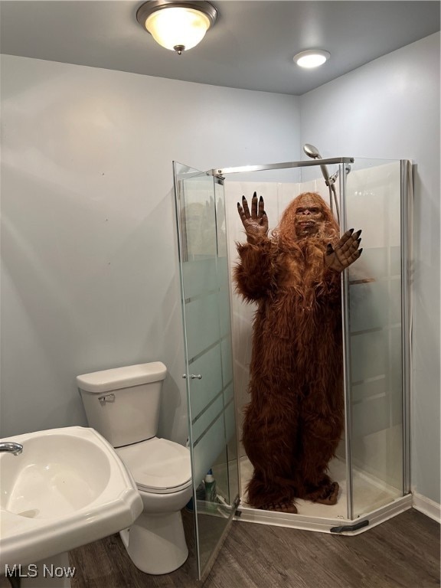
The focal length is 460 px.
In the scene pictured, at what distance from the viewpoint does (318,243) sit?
2283 mm

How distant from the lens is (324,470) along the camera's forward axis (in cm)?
243

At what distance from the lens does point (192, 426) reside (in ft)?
6.16

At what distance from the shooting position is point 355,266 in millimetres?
2234

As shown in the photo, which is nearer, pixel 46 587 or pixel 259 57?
pixel 46 587

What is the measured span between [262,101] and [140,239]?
1.17 m

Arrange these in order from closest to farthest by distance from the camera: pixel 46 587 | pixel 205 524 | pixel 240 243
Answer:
pixel 46 587 → pixel 205 524 → pixel 240 243

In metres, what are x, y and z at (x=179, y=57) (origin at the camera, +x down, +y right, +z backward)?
(-1.14, -0.20, -2.23)

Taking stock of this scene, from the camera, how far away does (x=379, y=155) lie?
7.97 ft

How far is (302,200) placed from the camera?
2357 mm

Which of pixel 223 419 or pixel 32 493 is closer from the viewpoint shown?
pixel 32 493

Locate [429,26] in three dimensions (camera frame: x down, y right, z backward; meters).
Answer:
(-1.15, 0.90, -1.99)

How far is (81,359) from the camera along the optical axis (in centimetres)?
238

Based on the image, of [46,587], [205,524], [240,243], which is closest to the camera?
[46,587]

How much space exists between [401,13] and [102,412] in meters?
2.18

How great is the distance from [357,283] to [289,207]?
0.54m

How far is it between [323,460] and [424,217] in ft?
4.29

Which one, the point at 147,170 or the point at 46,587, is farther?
the point at 147,170

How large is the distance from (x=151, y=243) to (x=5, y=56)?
3.60 ft

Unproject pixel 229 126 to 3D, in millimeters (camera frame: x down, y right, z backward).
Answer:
(-995, 52, -2746)

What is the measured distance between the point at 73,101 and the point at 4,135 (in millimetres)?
382

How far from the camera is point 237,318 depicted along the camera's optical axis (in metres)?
2.73

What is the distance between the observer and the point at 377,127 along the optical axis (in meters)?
2.42
